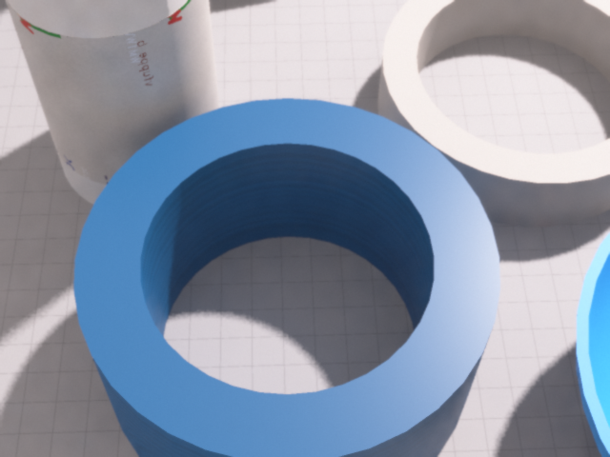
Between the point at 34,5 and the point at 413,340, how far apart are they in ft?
0.416

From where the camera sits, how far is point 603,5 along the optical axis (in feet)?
1.095

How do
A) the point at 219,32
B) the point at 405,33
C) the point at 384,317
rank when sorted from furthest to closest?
the point at 219,32 > the point at 405,33 > the point at 384,317

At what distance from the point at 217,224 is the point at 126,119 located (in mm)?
42

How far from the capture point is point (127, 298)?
0.240 m

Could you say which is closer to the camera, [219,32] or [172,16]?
[172,16]

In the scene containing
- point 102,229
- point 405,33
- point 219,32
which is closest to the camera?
point 102,229

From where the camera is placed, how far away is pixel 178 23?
25.6cm

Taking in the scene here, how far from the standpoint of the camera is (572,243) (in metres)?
0.307

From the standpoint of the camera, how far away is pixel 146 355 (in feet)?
0.759

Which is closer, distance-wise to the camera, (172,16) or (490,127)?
(172,16)

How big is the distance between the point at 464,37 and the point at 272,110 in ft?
0.370

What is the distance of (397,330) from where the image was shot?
0.289 m

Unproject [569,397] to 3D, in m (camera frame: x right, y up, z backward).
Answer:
(0.077, -0.049, -0.277)

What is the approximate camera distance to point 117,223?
0.253m

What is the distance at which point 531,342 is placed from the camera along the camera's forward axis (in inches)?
11.31

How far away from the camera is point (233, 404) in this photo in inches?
8.83

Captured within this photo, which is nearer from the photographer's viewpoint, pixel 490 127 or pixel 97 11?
pixel 97 11

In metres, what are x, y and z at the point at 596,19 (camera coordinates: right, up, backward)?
(0.103, 0.074, -0.337)

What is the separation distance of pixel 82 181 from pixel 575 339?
161 millimetres

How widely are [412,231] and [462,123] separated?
0.083 metres

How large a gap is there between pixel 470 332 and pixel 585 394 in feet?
0.102

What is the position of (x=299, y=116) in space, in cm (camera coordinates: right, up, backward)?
(-0.2, 3.2, -27.3)
